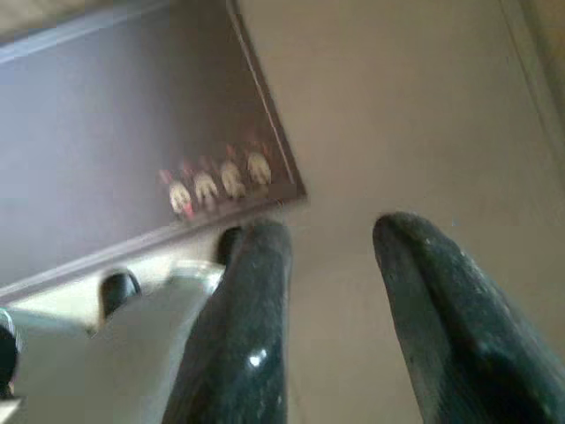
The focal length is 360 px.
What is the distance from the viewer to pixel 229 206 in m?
0.660

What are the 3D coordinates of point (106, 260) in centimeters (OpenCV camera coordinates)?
(-32.8, 9.8, 66.0)

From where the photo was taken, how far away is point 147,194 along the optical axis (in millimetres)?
660

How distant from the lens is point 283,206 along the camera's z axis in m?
0.661

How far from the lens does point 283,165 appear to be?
0.660 m

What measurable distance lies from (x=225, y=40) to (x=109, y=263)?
0.463 m

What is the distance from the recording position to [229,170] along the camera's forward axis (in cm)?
65.9

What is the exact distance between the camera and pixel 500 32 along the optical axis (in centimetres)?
71.2

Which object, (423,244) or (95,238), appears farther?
(95,238)

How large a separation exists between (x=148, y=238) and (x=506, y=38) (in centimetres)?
79.5

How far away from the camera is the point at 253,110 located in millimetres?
658

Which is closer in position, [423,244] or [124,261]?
[423,244]

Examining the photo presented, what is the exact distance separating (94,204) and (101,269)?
0.399 feet

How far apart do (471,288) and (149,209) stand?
0.661 meters

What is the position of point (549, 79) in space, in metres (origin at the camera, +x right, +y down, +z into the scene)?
(0.498, -0.240, 0.672)

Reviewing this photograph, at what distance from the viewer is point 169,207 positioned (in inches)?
25.99

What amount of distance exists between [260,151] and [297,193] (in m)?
0.103

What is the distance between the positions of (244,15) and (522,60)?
0.521m

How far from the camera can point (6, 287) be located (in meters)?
0.656

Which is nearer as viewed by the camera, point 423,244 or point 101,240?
point 423,244

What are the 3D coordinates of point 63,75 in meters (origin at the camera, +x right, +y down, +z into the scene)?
(-0.403, -0.240, 0.651)
